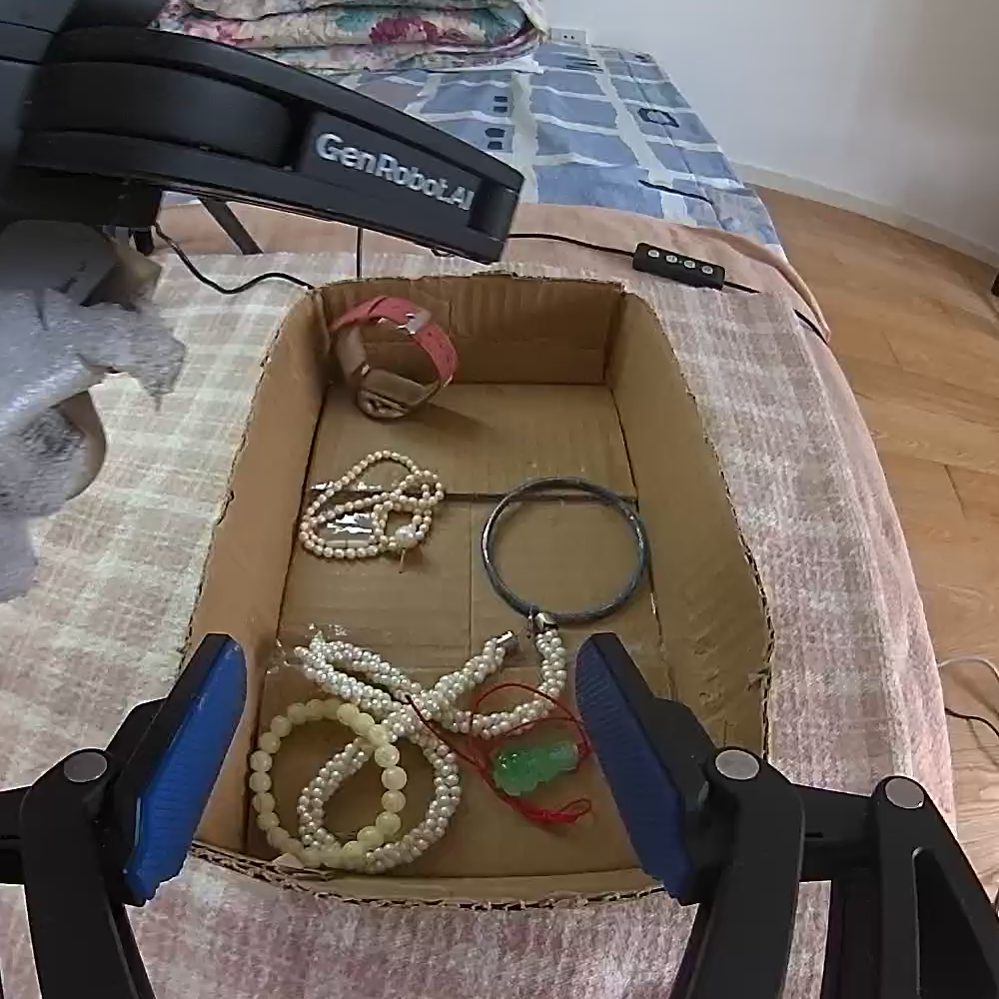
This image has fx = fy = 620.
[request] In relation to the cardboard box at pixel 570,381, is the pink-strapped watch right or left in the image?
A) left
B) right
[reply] A
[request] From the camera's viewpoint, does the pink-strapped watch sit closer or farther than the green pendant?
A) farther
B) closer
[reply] A
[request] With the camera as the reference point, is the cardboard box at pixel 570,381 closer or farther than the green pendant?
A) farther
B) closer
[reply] A
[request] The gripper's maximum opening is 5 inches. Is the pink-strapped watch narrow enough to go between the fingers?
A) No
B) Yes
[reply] B
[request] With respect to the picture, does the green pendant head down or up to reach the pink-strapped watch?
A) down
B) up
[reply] B
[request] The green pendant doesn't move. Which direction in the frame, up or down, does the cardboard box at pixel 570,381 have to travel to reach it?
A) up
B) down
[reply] B
